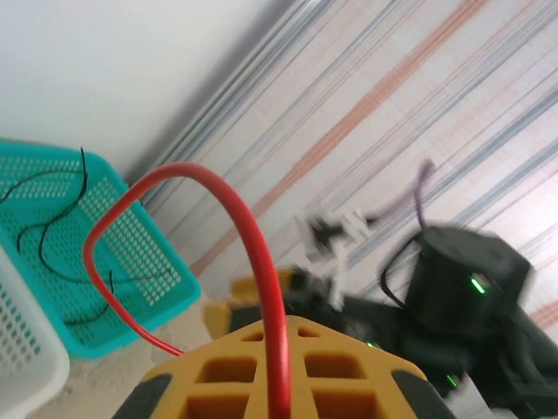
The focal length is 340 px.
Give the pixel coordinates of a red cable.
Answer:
[253, 252]

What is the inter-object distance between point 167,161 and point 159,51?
0.292m

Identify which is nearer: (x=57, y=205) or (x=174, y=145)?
(x=57, y=205)

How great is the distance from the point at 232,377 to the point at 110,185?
661mm

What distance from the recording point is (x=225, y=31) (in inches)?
28.89

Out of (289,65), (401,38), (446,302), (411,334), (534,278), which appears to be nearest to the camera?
(446,302)

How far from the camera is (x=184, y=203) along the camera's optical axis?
2.874 feet

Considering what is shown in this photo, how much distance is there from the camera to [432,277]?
225mm

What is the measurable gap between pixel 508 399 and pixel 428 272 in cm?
10.9

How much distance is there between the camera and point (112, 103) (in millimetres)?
682

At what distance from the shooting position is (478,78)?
64.5 cm

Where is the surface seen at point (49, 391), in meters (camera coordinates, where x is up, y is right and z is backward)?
(-0.179, -0.221, -0.328)

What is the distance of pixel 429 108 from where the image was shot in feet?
2.221

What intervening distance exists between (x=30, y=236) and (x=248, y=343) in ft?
2.013

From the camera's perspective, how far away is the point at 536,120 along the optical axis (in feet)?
2.025

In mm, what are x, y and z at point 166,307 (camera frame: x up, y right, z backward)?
(-177, -193, -599)

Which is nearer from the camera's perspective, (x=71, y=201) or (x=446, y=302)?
(x=446, y=302)

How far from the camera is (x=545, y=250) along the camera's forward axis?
62.1 cm
